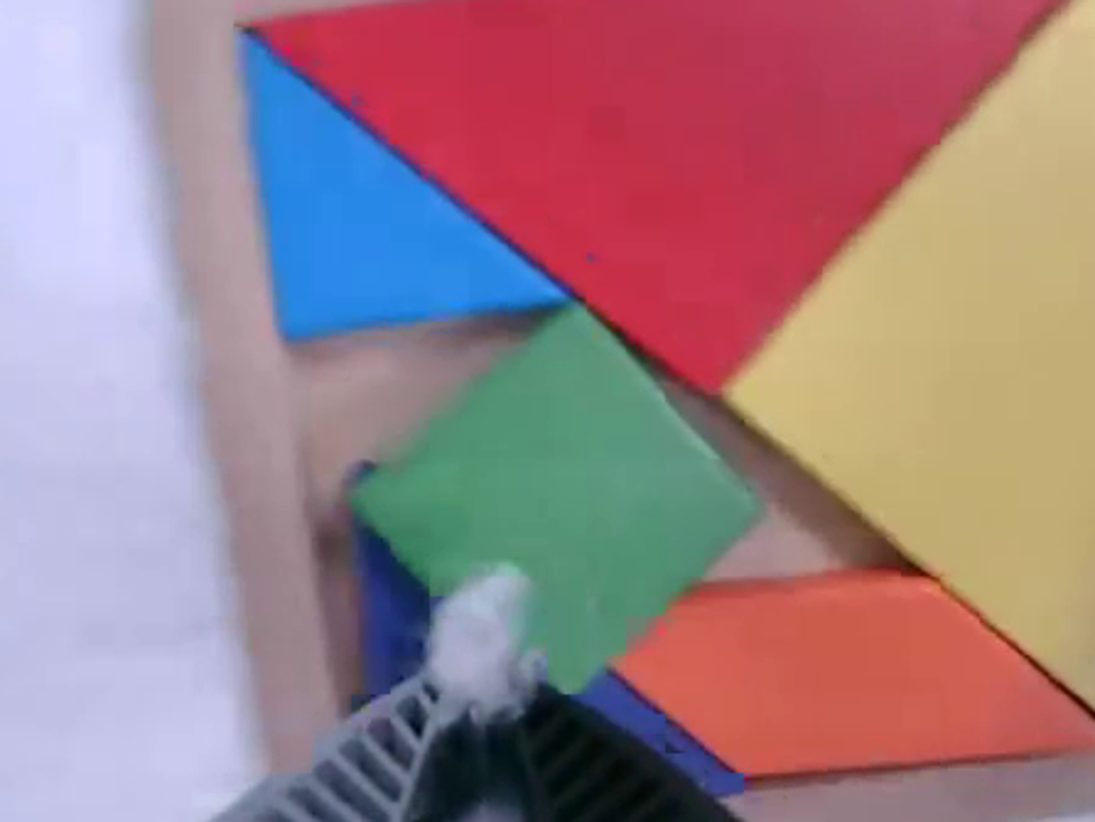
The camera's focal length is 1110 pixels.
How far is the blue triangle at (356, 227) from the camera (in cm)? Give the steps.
Actual size ≈ 2.5 cm
Endpoints: (278, 322), (408, 165)
Size in pixels = sqrt((408 - 278)^2 + (322 - 165)^2) = 204 px
Depth = focal length * actual size / size in pixels = 1110 * 2.5 / 204 = 13.6 cm
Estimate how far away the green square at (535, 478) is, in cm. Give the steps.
Actual size ≈ 3.7 cm
Endpoints: (460, 398), (662, 613)
Size in pixels = sqrt((662 - 460)^2 + (613 - 398)^2) = 295 px
Depth = focal length * actual size / size in pixels = 1110 * 3.7 / 295 = 13.9 cm
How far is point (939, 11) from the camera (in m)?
0.126
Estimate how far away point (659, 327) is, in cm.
13.4
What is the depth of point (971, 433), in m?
0.137
